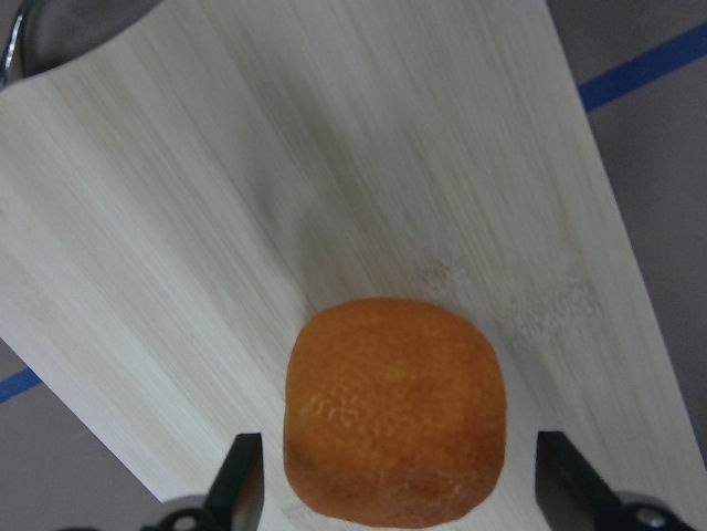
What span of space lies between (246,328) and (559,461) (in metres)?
0.11

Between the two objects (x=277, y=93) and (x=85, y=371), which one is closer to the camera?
(x=277, y=93)

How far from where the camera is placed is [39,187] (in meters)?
0.16

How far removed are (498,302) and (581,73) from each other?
0.07 m

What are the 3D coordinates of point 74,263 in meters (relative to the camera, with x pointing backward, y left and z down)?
(-0.178, 0.099, 0.000)

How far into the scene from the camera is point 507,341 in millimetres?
182

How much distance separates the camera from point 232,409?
0.681 ft

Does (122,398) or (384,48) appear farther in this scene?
(122,398)

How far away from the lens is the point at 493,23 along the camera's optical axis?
13.3 centimetres

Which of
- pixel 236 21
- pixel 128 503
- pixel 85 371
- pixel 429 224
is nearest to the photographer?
pixel 236 21

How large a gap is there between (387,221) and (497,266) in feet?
0.13

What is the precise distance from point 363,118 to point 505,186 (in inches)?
1.85

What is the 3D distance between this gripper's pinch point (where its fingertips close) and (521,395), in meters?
0.06

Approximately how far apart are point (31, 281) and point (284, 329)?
9.2cm

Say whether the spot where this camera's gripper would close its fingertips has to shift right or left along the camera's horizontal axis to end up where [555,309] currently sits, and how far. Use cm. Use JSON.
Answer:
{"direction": "right", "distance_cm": 5.5}

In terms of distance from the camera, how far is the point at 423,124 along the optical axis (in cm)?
14.7

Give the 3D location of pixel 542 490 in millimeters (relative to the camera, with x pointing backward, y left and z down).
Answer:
(-143, -52, 63)

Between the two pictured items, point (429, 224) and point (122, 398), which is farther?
point (122, 398)

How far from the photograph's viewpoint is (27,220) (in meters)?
0.17

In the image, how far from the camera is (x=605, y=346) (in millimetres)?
181

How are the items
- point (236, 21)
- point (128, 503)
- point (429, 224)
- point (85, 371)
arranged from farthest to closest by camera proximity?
point (128, 503), point (85, 371), point (429, 224), point (236, 21)

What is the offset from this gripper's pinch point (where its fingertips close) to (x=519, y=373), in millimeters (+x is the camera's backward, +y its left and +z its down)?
(-28, -48, -18)

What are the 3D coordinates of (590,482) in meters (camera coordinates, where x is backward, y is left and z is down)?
(-0.118, -0.054, 0.051)

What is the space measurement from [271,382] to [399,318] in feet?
0.25

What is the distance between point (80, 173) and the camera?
161 millimetres

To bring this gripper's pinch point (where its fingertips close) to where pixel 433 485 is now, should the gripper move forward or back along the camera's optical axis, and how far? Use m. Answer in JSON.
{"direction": "back", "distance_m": 0.028}

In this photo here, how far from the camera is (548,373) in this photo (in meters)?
0.19
